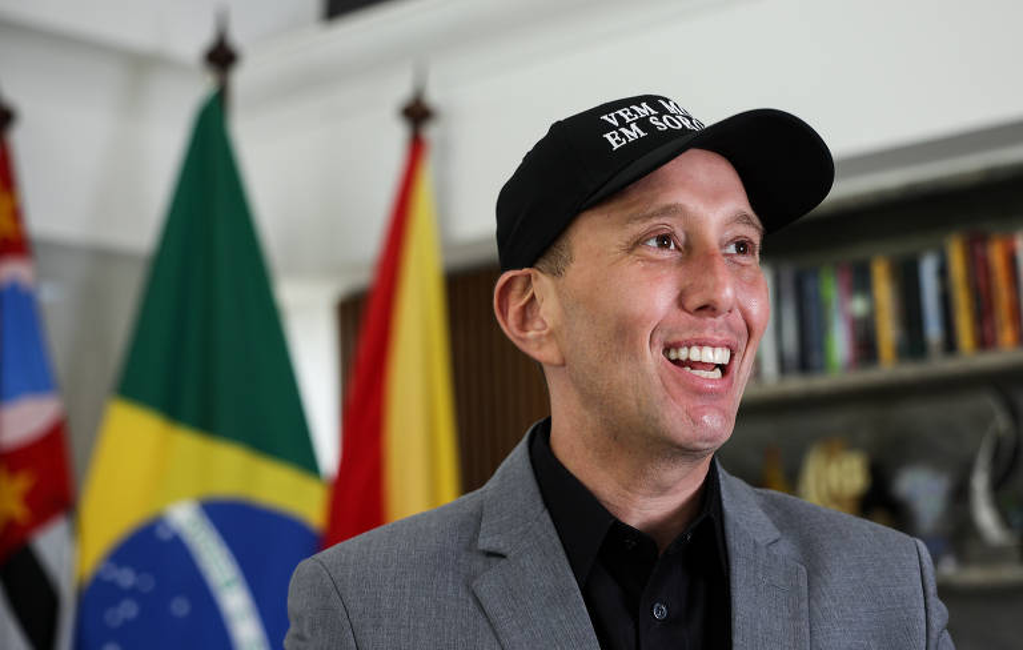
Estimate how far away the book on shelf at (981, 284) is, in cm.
289.5
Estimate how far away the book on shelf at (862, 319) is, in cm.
309.8
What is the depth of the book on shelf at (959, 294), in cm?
292.8
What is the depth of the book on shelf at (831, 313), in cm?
314.5
